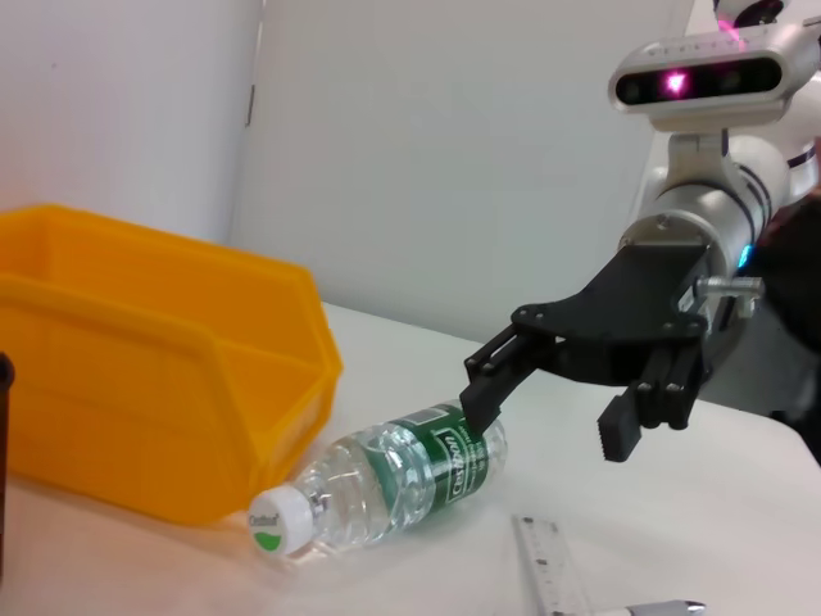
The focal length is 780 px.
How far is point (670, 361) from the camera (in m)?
0.32
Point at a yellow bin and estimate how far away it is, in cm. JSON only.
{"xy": [177, 365], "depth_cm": 38.3}
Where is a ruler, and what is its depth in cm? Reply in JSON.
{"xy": [548, 571], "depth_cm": 45.0}
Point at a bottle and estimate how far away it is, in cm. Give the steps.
Pixel: (391, 474)
Opposite edges: (354, 433), (399, 530)
Size in pixels = sqrt((399 - 354)^2 + (530 - 433)^2) = 107 px
True size ≈ 6.0 cm
Depth = focal length * true size / size in pixels = 780 * 6.0 / 107 = 43.7 cm
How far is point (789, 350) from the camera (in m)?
1.95
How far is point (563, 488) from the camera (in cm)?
55.2
